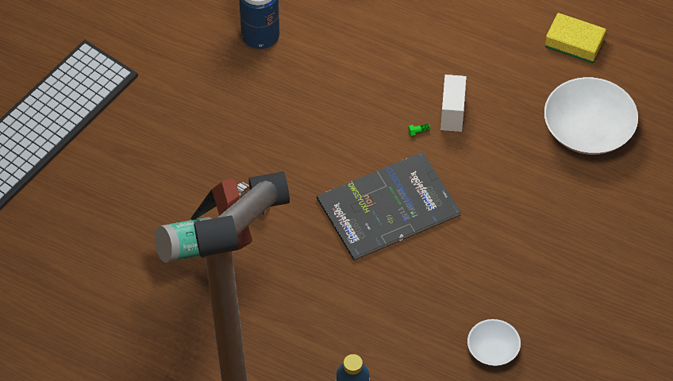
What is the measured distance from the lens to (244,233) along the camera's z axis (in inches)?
130.85

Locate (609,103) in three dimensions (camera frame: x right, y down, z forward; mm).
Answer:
(497, -158, 3704)

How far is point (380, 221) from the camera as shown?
356.7 centimetres

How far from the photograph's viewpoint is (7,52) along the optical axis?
3789 millimetres

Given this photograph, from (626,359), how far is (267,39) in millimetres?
905

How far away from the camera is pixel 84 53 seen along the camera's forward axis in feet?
12.37

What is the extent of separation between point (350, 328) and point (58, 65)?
2.529 ft

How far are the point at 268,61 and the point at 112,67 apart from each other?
28.9 cm

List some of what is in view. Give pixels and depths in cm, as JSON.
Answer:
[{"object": "bolt", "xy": [417, 128], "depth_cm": 367.5}, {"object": "box", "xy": [453, 103], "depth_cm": 364.5}]

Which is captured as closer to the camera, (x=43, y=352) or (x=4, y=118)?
(x=43, y=352)

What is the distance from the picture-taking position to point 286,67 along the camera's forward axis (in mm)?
3771

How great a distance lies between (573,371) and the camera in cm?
341.3

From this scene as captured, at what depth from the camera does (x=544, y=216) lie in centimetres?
358.7

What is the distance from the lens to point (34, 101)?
12.156ft

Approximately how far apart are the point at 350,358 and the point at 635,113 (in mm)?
764

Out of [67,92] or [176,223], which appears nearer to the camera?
[176,223]

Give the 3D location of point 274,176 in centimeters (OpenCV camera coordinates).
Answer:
(-9.7, -2.2, 321.3)
